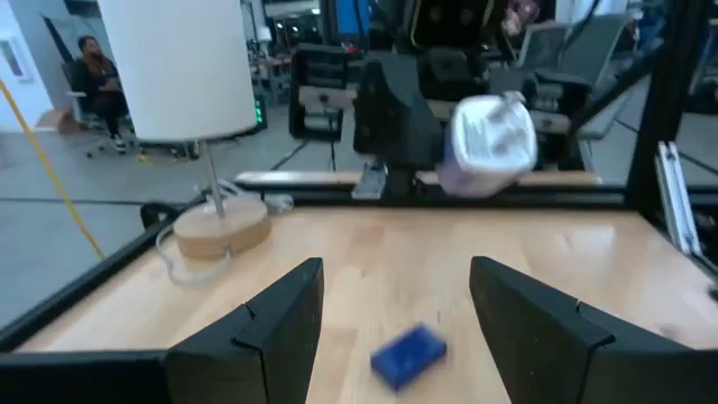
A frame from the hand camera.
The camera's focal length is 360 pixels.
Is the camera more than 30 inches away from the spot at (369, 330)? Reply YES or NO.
NO
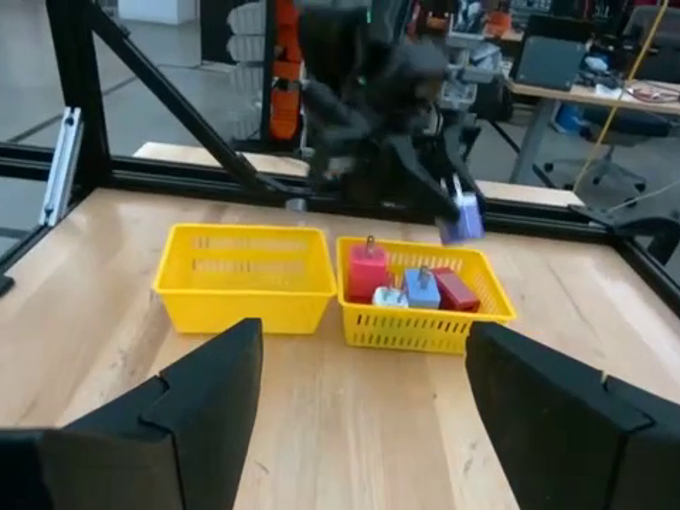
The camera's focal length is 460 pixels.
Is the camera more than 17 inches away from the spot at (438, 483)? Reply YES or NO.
NO
